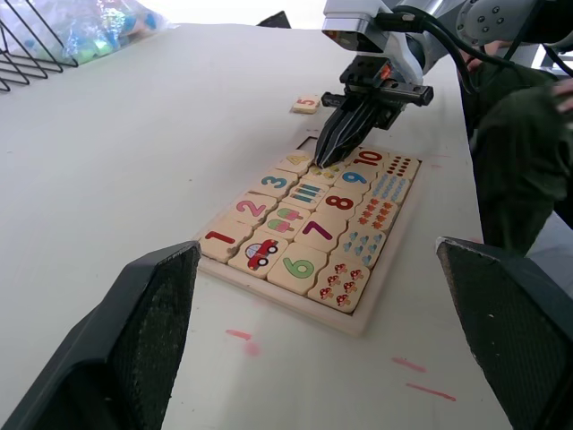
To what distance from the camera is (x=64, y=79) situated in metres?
0.51

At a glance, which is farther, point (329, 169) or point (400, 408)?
point (329, 169)

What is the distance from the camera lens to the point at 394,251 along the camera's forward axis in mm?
236

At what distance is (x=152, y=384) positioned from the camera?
0.07 metres

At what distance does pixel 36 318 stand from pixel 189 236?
0.327 feet

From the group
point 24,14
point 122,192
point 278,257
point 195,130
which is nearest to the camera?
point 278,257

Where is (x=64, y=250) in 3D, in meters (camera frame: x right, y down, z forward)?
(-0.152, 0.024, 0.239)

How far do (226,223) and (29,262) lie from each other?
131 mm

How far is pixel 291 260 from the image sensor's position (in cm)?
22.7

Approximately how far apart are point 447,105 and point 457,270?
1.335 ft

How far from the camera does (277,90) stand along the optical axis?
1.518ft

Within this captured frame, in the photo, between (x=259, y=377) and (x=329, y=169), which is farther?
(x=329, y=169)

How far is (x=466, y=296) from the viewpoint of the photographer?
3.45 inches

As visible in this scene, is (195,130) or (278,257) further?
(195,130)

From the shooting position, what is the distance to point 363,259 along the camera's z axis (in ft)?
0.74

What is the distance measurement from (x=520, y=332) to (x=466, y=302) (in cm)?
2.1

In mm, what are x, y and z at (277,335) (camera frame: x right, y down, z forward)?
(-5, 65, 190)

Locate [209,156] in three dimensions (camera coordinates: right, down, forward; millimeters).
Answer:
(-73, -55, 336)

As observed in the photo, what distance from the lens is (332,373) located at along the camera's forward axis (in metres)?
0.17

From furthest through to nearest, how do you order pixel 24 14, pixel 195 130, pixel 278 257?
pixel 24 14, pixel 195 130, pixel 278 257

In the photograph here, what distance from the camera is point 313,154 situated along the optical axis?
1.069ft

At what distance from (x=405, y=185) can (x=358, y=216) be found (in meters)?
0.06
